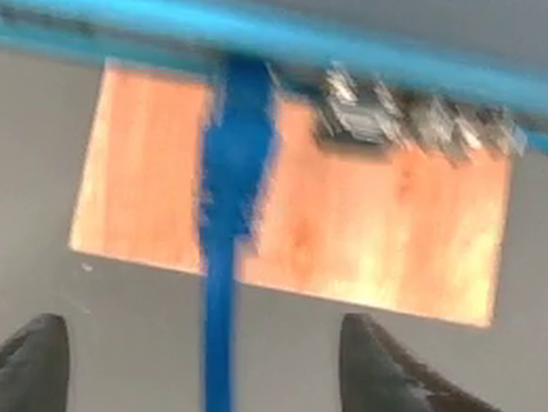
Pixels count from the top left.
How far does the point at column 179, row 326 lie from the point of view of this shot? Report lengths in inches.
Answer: Around 16.1 inches.
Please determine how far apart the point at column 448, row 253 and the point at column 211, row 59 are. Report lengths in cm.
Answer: Around 31.5 centimetres.
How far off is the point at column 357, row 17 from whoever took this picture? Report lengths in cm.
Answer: Around 12.4 centimetres.
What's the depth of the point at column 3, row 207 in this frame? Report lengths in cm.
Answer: Around 39.3 centimetres.
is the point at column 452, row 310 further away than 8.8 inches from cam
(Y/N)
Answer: Y.
